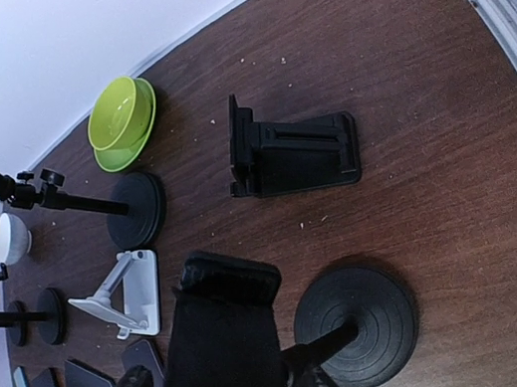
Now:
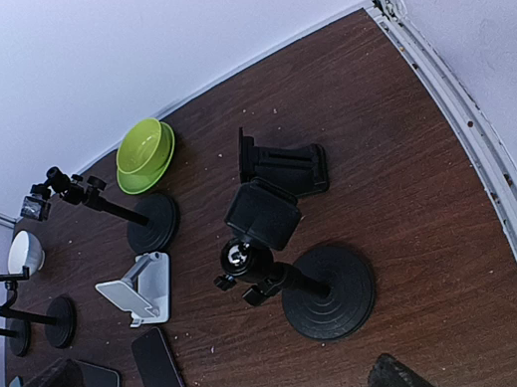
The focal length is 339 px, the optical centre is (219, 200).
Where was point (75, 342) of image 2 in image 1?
[67, 340]
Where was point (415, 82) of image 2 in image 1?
[481, 27]
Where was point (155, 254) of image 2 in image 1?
[138, 252]
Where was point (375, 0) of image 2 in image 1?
out of view
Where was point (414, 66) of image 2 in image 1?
[474, 4]
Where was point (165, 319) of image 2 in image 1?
[155, 332]
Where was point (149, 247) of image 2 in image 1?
[132, 242]
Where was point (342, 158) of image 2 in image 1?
[380, 134]
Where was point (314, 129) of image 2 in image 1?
[339, 89]
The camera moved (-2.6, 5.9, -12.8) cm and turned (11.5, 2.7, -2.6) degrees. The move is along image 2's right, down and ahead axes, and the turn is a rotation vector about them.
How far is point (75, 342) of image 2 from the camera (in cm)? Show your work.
Match in image 1: (67, 340)
Lens distortion: too large to triangulate
Depth ≈ 58.8 cm
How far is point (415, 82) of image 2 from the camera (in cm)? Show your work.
Match in image 1: (481, 27)
Lens distortion: too large to triangulate
Depth ≈ 39.2 cm
